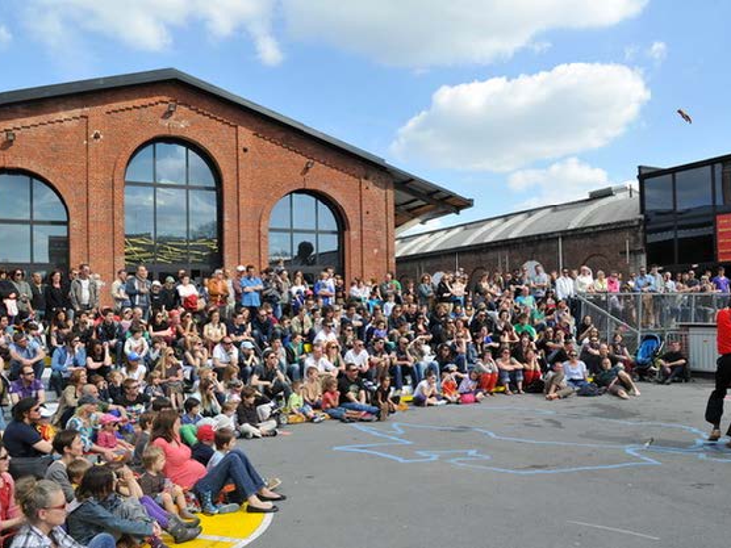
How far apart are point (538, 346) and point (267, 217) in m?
9.66

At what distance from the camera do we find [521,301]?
2009 cm

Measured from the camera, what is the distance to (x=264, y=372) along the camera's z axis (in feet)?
46.7

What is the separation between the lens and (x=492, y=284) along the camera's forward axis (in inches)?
847

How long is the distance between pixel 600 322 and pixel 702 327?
103 inches

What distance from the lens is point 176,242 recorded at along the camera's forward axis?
22475 mm

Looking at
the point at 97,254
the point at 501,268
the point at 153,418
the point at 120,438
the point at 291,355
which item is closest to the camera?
the point at 153,418

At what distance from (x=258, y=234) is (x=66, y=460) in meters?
16.3

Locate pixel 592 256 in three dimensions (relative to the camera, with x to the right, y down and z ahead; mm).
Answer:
(10389, -783, 33835)

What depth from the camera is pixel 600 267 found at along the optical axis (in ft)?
110

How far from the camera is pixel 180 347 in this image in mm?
14707

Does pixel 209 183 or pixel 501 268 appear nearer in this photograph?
pixel 209 183

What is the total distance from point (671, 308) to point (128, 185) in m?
15.5

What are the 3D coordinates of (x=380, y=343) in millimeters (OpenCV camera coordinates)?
(329, 1512, 16122)

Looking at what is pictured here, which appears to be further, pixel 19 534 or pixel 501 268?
pixel 501 268

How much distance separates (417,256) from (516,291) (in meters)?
27.3

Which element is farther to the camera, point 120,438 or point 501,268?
point 501,268

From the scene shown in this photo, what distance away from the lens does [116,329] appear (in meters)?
14.8

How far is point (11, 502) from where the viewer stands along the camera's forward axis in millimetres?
6329

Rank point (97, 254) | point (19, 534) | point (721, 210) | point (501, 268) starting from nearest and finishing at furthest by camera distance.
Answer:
point (19, 534) < point (97, 254) < point (721, 210) < point (501, 268)

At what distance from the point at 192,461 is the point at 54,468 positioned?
160 centimetres

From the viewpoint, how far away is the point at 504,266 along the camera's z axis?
40.0 metres

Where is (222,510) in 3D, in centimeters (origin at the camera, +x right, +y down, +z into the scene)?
(-144, 239, 755)
